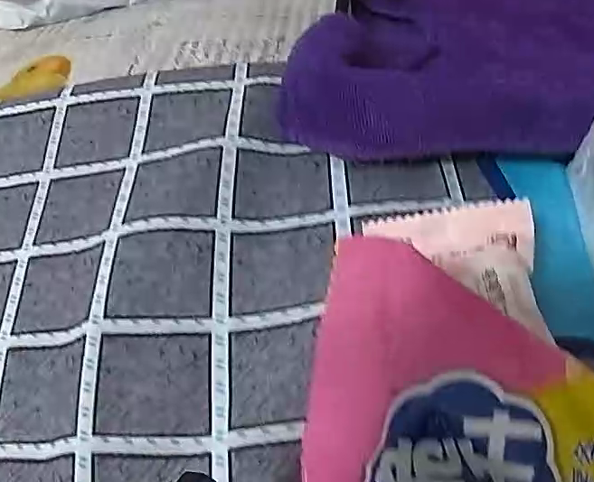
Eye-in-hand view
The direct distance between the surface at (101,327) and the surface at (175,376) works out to 0.034 meters.
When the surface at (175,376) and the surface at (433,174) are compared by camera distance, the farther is the surface at (433,174).
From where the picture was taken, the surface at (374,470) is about 0.091 meters away.
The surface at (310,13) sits 0.304 meters from the camera.
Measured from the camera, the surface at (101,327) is 0.176 meters away.
